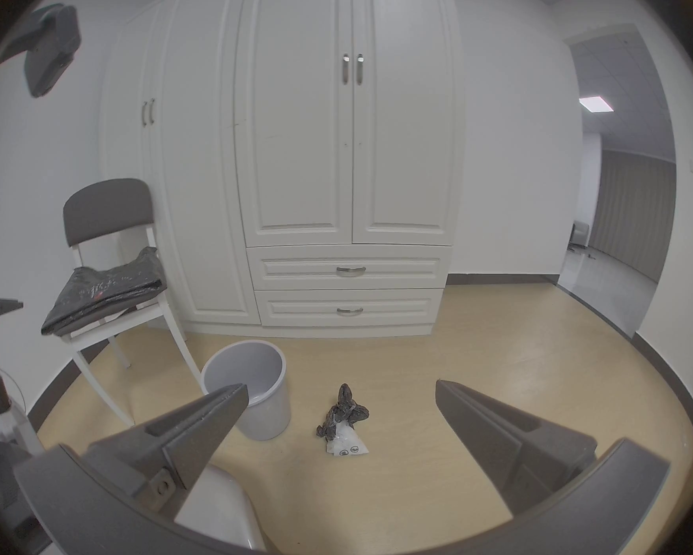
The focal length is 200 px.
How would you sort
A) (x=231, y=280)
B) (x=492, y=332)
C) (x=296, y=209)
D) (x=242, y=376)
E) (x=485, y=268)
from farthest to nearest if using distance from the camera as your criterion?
1. (x=485, y=268)
2. (x=492, y=332)
3. (x=231, y=280)
4. (x=296, y=209)
5. (x=242, y=376)

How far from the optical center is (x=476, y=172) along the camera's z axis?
3.705 feet

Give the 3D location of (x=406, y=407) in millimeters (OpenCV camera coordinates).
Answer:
(206, 435, 599)

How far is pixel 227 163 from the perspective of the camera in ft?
1.929

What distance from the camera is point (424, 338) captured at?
926 mm

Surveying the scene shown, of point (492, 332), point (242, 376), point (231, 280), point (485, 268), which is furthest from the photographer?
point (485, 268)

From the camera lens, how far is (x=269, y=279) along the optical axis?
779 millimetres

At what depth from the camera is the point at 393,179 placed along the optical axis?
2.119ft

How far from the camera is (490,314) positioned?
108.7 centimetres

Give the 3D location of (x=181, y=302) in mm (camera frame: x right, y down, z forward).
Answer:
(-799, 115, 811)

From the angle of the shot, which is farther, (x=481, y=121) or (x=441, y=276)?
(x=481, y=121)

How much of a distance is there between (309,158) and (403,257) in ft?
1.587

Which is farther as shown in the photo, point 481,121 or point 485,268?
point 485,268

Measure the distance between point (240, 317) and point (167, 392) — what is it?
1.490 ft

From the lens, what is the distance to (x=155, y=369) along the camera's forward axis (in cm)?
63.9

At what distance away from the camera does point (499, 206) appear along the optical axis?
1.219 meters

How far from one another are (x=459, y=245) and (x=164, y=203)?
169.6 cm

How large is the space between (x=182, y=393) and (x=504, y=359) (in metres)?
1.375

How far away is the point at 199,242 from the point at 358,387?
83.3cm

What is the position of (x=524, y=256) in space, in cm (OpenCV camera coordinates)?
(148.1, -18.2, 138.4)

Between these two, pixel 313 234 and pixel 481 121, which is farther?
pixel 481 121

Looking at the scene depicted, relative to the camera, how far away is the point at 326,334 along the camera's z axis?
2.981 ft

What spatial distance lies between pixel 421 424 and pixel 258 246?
2.734 feet
